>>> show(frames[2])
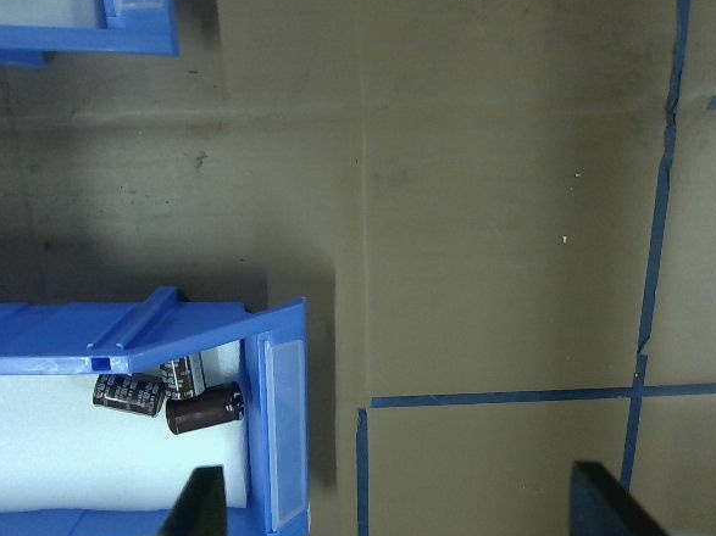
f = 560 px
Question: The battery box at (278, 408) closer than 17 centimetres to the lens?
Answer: no

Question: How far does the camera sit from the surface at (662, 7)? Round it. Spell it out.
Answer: forty-one centimetres

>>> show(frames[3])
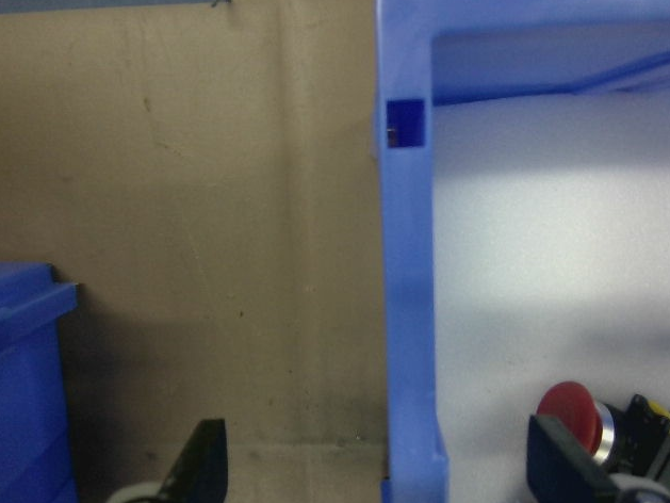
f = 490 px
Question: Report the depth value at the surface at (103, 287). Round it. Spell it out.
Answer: twenty-six centimetres

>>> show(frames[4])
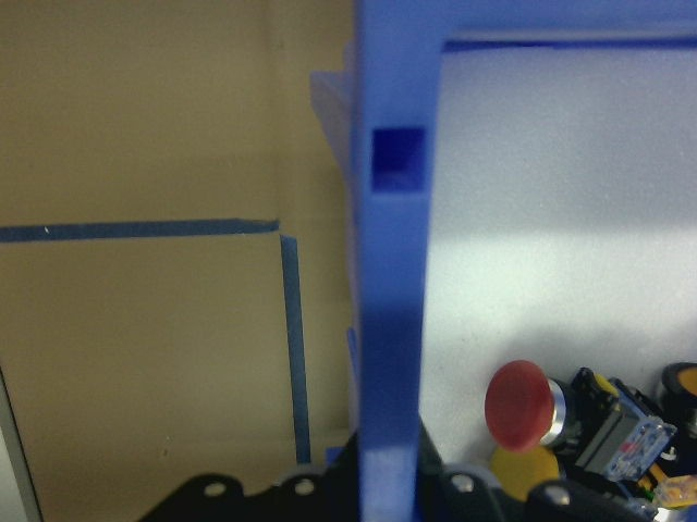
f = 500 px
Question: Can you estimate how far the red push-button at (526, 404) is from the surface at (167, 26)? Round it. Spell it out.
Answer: twenty-six centimetres

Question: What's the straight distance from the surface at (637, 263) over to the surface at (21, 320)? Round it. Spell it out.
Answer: thirty-four centimetres

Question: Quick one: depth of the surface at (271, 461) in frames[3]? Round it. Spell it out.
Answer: twenty-seven centimetres

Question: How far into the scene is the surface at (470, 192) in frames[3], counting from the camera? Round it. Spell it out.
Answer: twenty-three centimetres

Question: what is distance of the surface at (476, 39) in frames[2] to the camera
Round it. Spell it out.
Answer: forty-one centimetres

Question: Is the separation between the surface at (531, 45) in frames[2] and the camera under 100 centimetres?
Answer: yes

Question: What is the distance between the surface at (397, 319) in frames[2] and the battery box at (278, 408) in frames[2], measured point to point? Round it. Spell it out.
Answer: twelve centimetres

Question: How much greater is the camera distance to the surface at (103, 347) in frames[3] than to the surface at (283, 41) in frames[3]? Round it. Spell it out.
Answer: four centimetres

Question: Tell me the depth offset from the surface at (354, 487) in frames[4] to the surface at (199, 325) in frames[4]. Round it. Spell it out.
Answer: twenty-one centimetres

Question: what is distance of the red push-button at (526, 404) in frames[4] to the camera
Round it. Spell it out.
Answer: twenty centimetres

